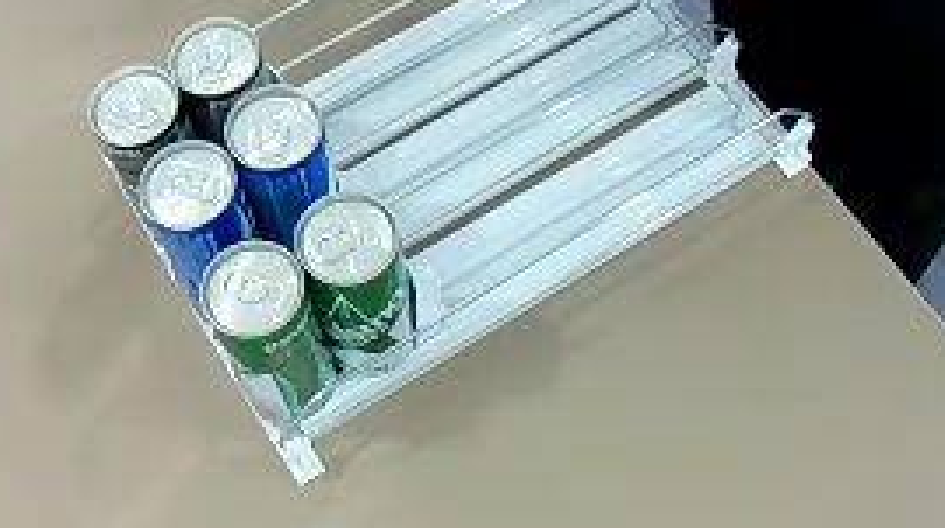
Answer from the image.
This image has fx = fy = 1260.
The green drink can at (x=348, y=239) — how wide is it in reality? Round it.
~0.05 metres.
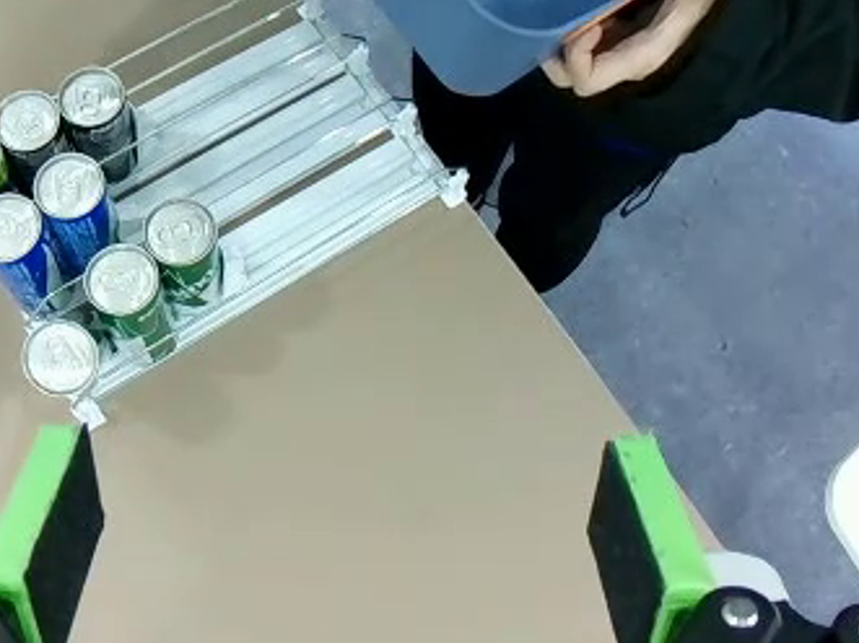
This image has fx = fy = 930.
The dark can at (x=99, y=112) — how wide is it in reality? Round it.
~0.05 metres.
